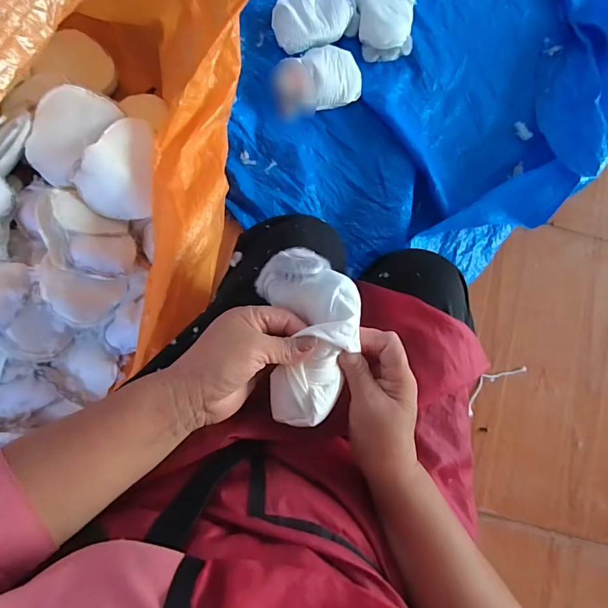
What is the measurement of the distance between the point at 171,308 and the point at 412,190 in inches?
20.30

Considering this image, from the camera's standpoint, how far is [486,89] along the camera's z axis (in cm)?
85.9

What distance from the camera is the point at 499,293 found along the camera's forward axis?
0.827 meters

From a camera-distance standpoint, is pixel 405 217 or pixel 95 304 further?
pixel 405 217

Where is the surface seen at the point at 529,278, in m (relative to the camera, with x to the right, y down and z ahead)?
(0.468, -0.054, 0.831)

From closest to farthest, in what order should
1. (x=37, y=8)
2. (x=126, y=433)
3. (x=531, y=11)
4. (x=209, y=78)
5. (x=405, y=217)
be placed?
(x=126, y=433)
(x=37, y=8)
(x=209, y=78)
(x=405, y=217)
(x=531, y=11)

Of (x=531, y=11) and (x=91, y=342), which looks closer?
(x=91, y=342)

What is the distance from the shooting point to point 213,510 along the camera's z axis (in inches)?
12.04

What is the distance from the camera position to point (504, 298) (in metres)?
0.827

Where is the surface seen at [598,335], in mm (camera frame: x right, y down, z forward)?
(607, 63, 833)

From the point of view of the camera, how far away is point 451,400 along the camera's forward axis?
17.24 inches

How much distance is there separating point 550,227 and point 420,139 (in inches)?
13.14

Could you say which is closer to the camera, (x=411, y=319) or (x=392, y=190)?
(x=411, y=319)

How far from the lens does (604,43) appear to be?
78.9 cm

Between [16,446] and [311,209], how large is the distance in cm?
63.1

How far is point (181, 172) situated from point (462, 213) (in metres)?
0.514

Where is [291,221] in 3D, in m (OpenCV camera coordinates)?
(-0.015, -0.102, 0.478)

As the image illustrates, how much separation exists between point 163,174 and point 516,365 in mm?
763

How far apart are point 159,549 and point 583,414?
0.867 meters

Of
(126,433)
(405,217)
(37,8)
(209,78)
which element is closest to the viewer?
(126,433)

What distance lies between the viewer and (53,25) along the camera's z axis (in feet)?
1.204

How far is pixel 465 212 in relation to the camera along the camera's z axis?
74.9cm

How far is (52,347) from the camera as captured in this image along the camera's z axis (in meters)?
0.663
